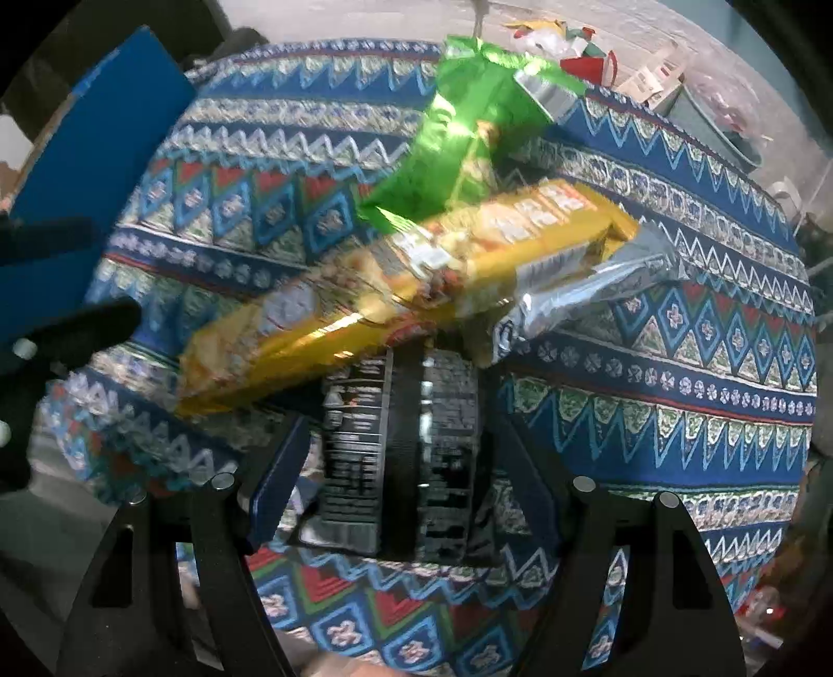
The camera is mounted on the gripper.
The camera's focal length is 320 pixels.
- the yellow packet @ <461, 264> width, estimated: 4 cm.
